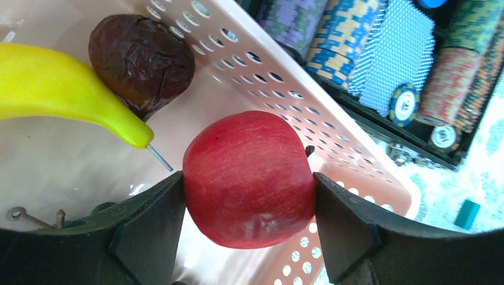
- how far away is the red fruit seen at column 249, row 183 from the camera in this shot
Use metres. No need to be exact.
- 0.11 m
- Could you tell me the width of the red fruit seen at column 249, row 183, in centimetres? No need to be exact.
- 6 cm
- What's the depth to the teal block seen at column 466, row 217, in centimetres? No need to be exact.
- 39 cm
